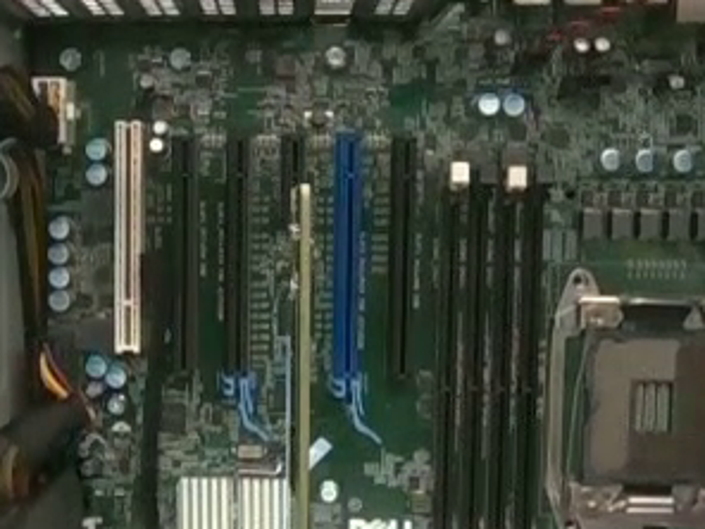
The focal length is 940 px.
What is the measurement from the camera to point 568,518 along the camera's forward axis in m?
0.368

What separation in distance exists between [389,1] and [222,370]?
0.484 feet

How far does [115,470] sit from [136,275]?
0.080 metres

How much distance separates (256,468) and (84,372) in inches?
2.97

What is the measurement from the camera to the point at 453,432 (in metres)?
0.364

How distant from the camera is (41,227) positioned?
0.343 meters

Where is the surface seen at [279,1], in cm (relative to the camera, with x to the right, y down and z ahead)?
(-2.6, -9.0, 32.4)

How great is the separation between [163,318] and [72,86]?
94 millimetres

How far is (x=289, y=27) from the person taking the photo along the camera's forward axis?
354 mm

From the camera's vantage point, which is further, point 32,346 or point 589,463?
point 589,463

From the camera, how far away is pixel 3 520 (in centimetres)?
26.2

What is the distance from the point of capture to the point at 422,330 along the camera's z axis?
363mm

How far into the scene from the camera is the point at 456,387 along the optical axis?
0.363m

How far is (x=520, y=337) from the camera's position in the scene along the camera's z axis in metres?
0.364

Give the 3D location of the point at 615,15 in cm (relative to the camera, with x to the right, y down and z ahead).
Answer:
(9.5, -9.1, 35.9)
